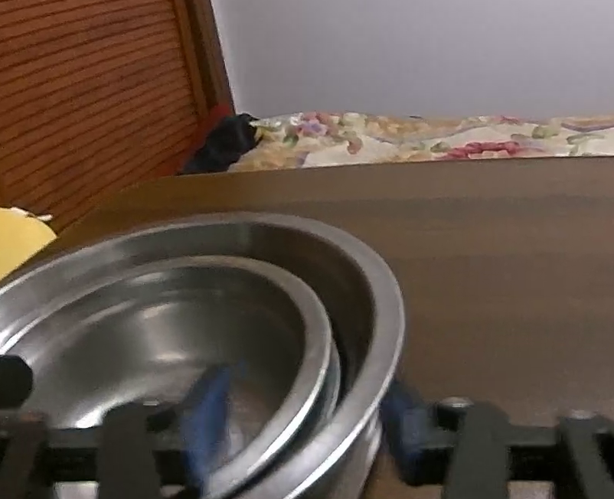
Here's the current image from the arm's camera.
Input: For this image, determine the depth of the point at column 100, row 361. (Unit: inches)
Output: 8.3in, roughly.
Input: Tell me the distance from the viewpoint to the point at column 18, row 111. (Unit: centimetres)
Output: The camera is 93.5cm from the point at column 18, row 111.
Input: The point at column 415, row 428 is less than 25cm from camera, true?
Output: yes
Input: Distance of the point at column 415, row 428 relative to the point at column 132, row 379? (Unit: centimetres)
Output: Roughly 14.2cm in a straight line.
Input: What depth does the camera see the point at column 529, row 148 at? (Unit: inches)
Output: Around 48.7in.
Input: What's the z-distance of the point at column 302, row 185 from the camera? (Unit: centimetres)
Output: About 47.8cm.
